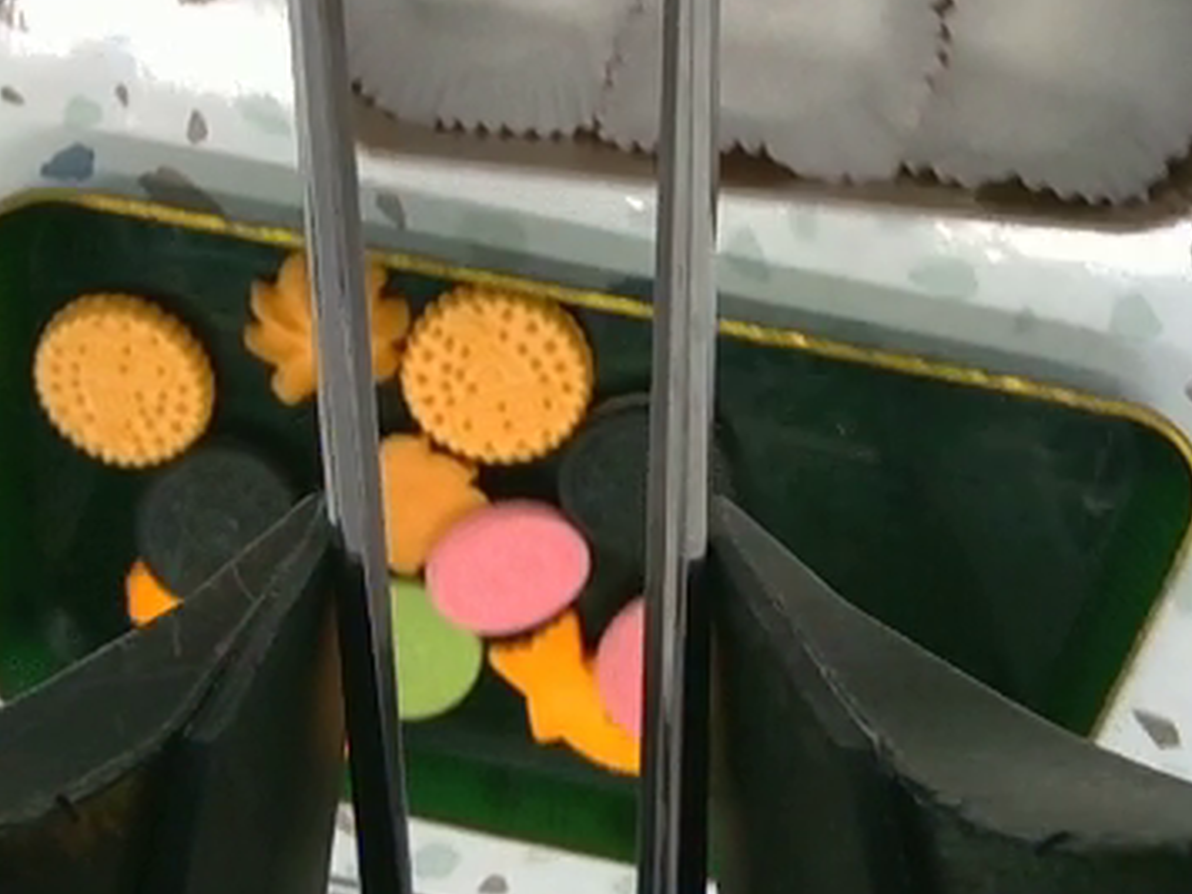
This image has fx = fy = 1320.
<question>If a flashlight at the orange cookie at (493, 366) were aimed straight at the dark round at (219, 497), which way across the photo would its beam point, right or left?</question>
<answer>Left.</answer>
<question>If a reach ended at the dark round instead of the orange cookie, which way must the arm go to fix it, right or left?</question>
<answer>Right.</answer>
